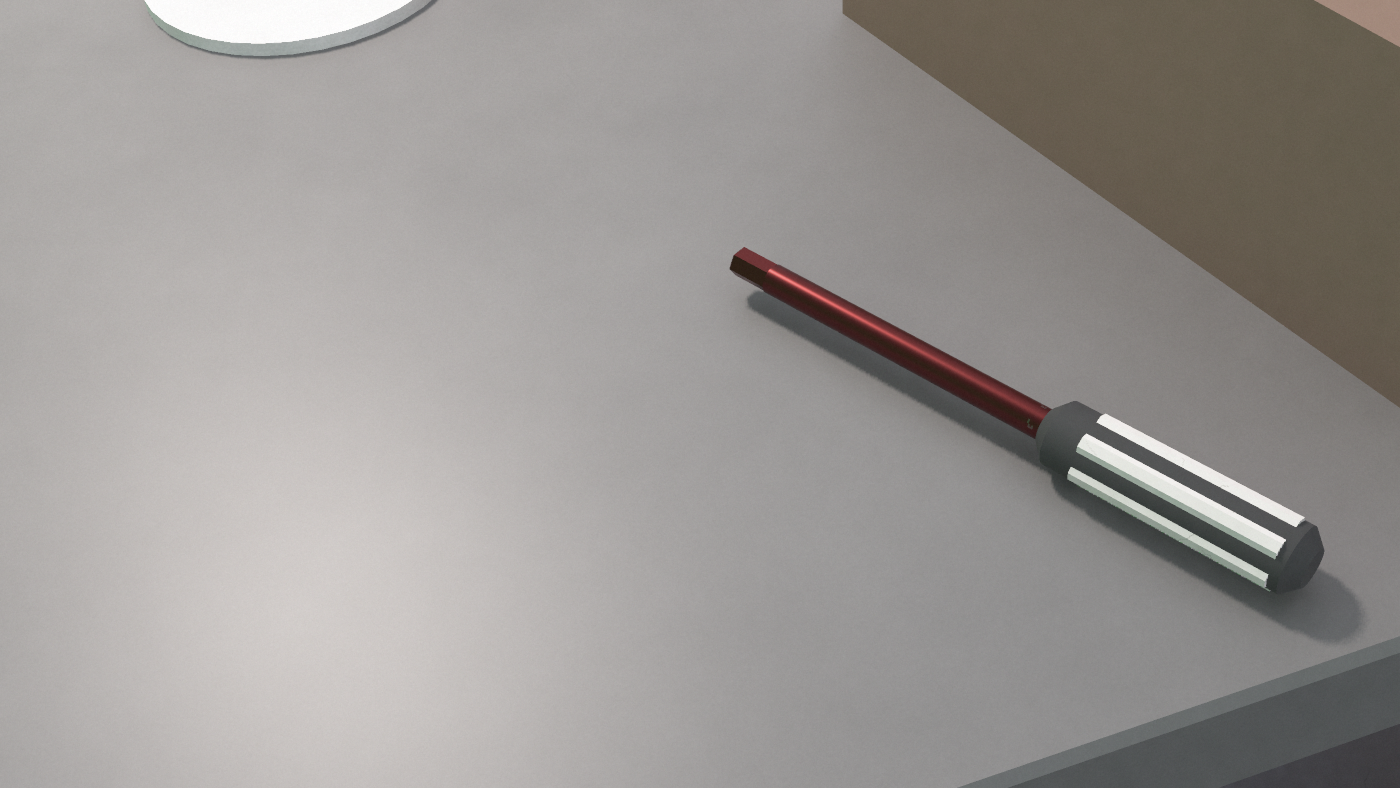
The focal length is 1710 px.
| range the spot at pixel [1084, 109] to the screwdriver located at [1086, 447] | 100 mm |
| distance camera to the screwdriver located at [1086, 447] | 325 mm |
| camera-to-spot at pixel [1331, 344] distance | 354 mm |
